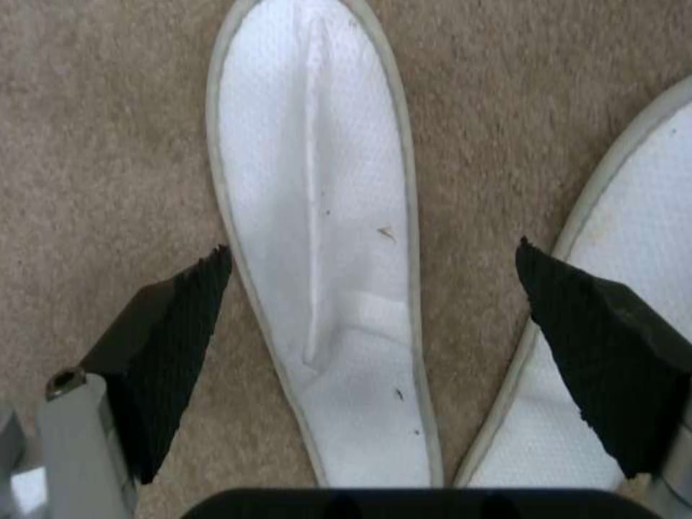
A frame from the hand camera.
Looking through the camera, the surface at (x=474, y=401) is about 9.0 in away.
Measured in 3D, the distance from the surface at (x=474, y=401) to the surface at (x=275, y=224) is 6.1 in.
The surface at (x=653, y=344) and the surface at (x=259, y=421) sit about 8.9 in from each other.
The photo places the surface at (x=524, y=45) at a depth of 7.1 in.
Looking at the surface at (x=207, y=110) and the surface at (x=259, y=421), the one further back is the surface at (x=259, y=421).
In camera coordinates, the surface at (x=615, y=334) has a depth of 3.3 in.
